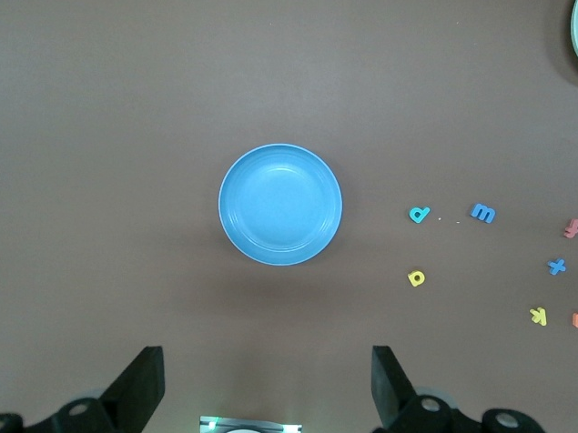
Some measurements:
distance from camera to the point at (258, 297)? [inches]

approx. 24.3 inches

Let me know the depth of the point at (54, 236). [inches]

approx. 23.6 inches

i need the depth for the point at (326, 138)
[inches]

approx. 22.4 inches

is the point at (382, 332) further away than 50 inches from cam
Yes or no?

no

